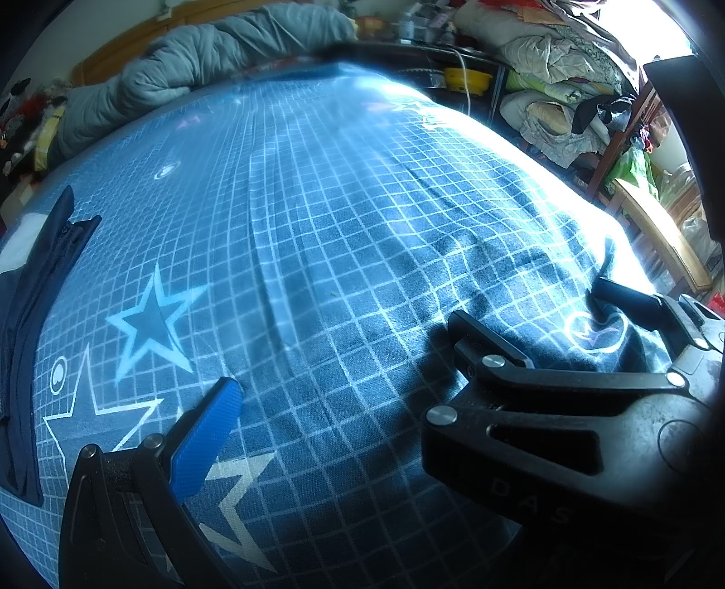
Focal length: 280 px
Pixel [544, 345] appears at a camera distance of 99 millimeters.
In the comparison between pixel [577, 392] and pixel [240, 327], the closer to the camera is pixel [577, 392].
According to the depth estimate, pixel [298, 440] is 92 millimeters from the camera.
